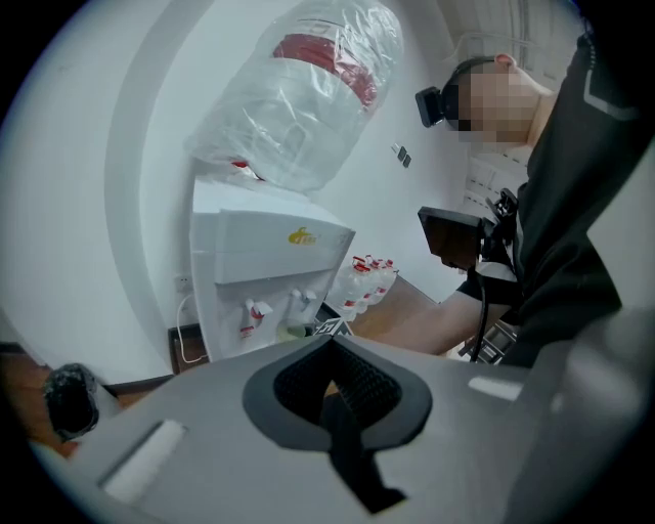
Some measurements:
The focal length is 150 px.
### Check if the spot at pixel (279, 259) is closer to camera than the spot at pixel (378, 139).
Yes.

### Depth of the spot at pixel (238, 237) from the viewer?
15.5 cm, roughly.

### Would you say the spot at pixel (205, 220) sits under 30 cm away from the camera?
Yes.

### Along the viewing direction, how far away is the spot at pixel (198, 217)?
The spot at pixel (198, 217) sits about 11.6 cm away.

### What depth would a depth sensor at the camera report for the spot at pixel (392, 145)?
Around 84.1 cm.

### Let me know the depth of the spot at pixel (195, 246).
Depth: 12.6 cm.

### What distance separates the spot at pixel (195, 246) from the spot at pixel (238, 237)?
approx 4.6 cm

